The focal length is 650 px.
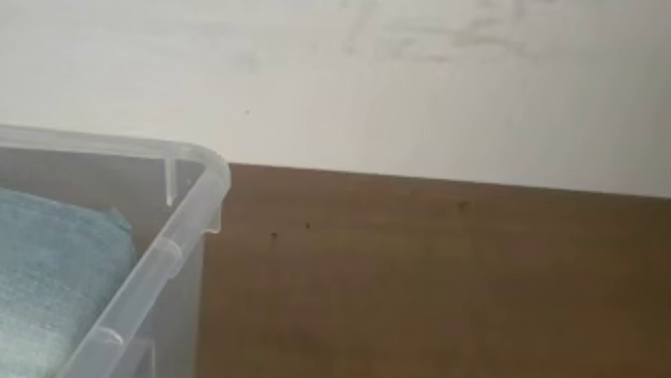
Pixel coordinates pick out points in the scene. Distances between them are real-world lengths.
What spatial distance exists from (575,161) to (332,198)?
9.35 inches

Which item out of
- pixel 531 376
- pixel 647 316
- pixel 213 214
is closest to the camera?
pixel 213 214

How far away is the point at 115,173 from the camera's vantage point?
1.001 feet

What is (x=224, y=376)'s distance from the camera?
1.165ft

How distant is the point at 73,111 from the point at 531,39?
423mm

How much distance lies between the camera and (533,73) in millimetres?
595

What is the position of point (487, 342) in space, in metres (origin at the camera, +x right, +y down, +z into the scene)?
(0.095, 0.097, 0.407)

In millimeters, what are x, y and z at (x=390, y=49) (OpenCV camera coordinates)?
(48, -122, 589)

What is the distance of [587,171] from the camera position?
2.084 feet

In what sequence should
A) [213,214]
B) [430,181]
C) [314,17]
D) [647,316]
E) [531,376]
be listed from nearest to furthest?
1. [213,214]
2. [531,376]
3. [647,316]
4. [314,17]
5. [430,181]

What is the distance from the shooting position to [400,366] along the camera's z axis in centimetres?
37.8

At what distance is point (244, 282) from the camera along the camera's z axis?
445 mm

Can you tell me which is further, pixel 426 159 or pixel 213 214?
pixel 426 159

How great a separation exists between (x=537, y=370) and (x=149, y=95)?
1.370 ft

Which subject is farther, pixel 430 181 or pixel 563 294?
pixel 430 181

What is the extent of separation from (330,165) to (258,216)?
12.5cm

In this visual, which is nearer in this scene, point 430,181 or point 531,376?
point 531,376

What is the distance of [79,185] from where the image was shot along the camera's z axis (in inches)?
12.21

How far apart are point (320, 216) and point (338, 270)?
8.5cm

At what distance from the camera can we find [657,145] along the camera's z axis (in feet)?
2.037

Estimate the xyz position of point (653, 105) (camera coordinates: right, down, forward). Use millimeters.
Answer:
(286, -74, 605)

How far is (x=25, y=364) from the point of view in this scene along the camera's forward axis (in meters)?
0.205

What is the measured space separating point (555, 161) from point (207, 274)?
35.8 centimetres
